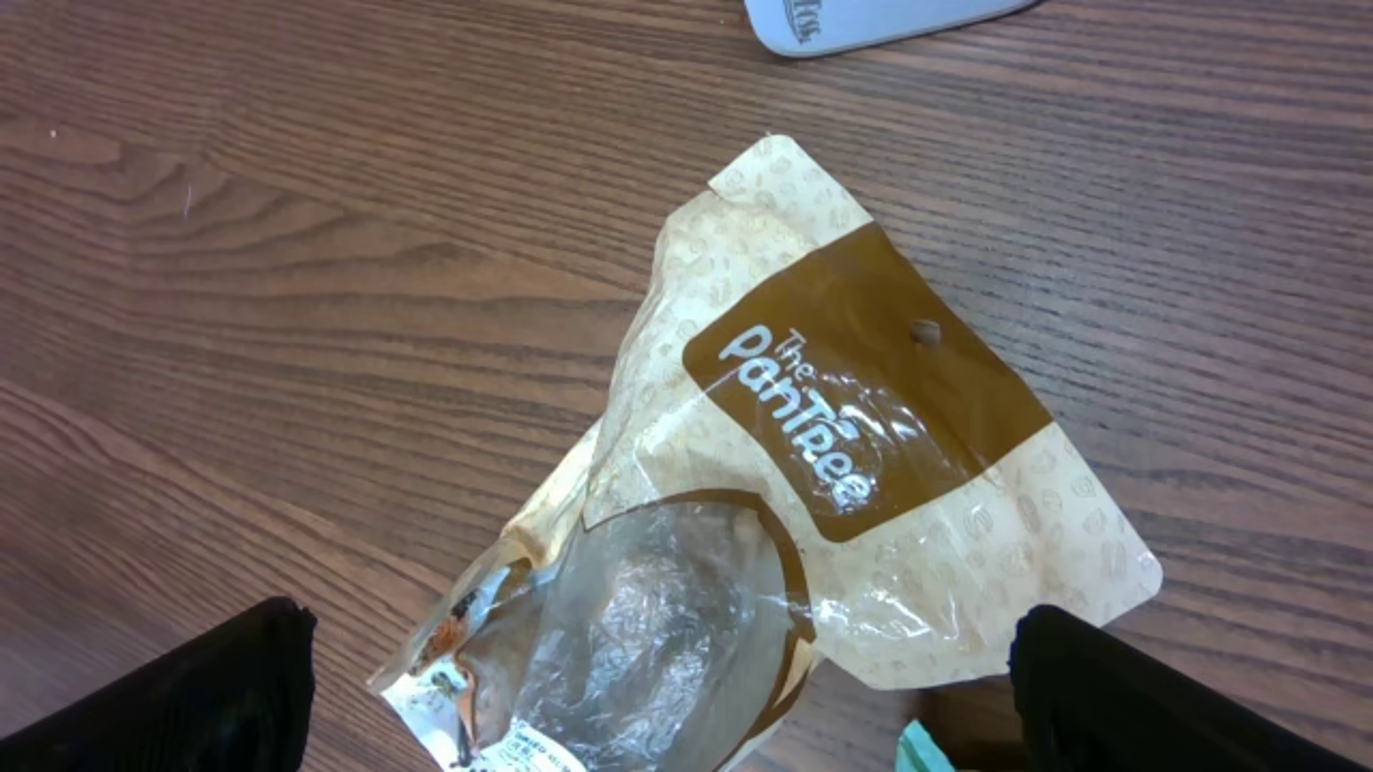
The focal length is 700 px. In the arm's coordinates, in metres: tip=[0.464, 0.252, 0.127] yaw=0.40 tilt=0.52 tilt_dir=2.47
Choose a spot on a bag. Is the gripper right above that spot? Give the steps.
Bag: at (816, 432)
Going straight down, the gripper lands at: (770, 529)
Error right in the picture ≈ 0.012 m
Error up in the picture ≈ 0.025 m
Picture right, in the arm's axes = (cos(yaw), sin(yaw)) = (cos(0.40), sin(0.40)) = (0.921, 0.389)
Picture up, in the arm's axes = (-sin(yaw), cos(yaw)) = (-0.389, 0.921)
Move = error right · picture right + error up · picture up = 0.012 · (0.921, 0.389) + 0.025 · (-0.389, 0.921) = (0.001, 0.028) m
Goal = tip + move = (0.464, 0.252) + (0.001, 0.028) = (0.465, 0.280) m
Length of the move = √(0.001² + 0.028²) = 0.028 m
Lined up (within 0.02 m)? 0.028 ≥ 0.02, so no
